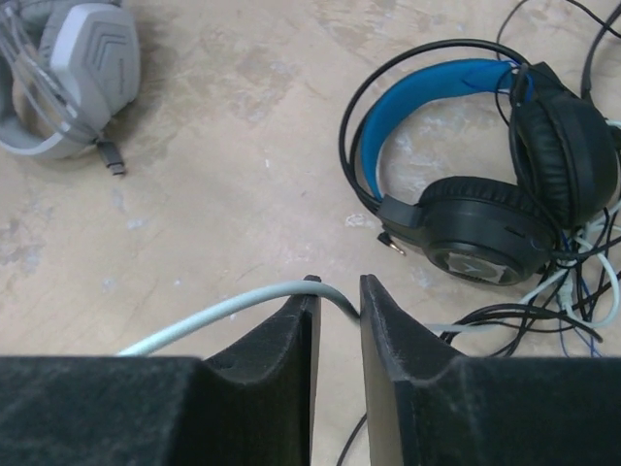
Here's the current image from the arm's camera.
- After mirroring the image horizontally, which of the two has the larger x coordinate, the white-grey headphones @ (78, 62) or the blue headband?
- the white-grey headphones
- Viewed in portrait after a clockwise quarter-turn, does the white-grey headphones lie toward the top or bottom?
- top
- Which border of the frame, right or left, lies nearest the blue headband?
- right
